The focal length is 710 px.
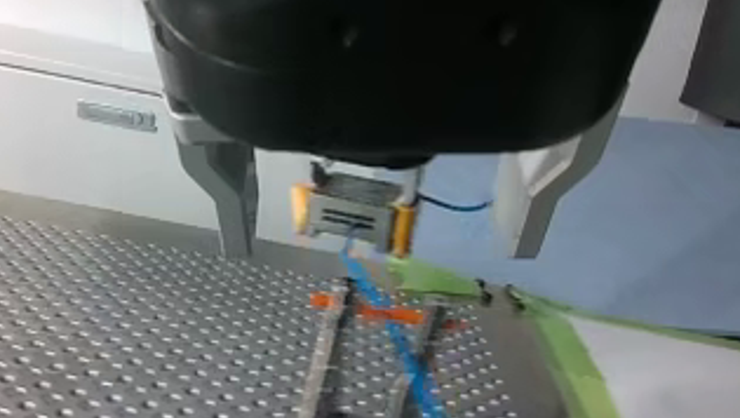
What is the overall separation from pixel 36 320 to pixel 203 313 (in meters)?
0.110

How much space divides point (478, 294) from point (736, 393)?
0.217m

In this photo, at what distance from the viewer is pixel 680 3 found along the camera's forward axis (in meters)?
1.258

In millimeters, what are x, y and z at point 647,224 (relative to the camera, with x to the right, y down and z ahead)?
(325, 18, 864)

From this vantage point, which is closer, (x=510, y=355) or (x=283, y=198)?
(x=510, y=355)

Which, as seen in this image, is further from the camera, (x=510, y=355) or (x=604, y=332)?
(x=604, y=332)

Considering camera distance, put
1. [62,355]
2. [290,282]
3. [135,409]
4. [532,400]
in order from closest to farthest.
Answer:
[135,409] → [62,355] → [532,400] → [290,282]

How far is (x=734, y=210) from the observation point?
0.903 metres

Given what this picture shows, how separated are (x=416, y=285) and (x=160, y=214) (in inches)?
25.43

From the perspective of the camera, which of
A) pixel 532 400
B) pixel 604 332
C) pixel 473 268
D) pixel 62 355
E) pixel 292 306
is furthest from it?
pixel 473 268

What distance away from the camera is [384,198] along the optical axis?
363mm

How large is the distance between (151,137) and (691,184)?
0.780 meters

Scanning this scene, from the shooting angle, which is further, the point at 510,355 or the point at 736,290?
the point at 736,290

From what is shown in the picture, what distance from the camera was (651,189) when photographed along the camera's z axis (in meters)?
0.938

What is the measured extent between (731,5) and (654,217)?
55.3 centimetres

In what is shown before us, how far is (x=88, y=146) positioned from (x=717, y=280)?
89.1 cm

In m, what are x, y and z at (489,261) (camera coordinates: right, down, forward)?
(0.128, 0.057, 0.776)

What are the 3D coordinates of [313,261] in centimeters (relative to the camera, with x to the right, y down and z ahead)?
(-5.1, 4.8, 64.5)

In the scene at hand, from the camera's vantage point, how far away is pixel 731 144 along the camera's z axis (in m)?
1.064

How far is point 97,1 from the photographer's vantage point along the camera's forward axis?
122.7 centimetres

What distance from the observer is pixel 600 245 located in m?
0.819

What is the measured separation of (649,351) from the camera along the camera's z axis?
2.076ft

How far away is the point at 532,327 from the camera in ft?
2.021
